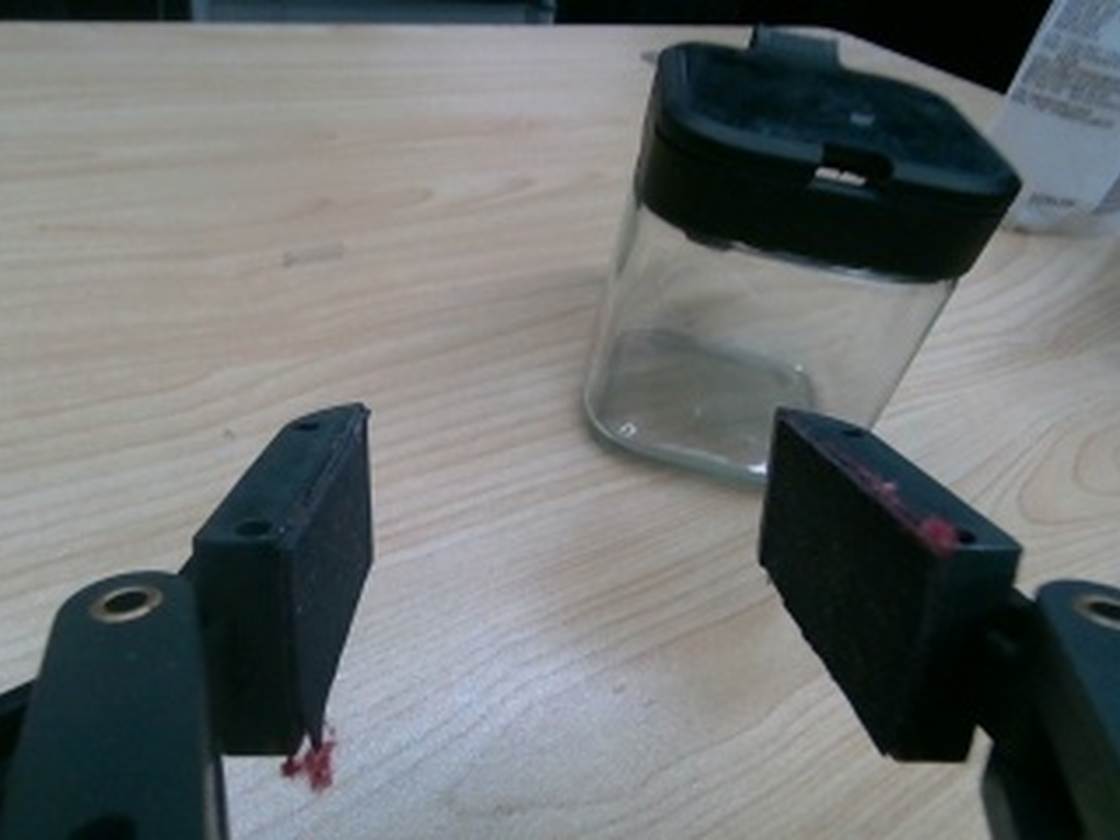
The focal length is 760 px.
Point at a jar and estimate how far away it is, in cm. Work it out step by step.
Location: (778, 264)
Edges: (623, 225), (951, 298)
Span in the image = √((951 − 623)² + (298 − 225)²) = 336 px
Actual span ≈ 7.3 cm
Distance = focal length × actual span ÷ span in the image = 760 × 7.3 ÷ 336 = 16.5 cm
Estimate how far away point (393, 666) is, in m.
0.147
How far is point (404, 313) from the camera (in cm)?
24.0
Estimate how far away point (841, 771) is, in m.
0.143
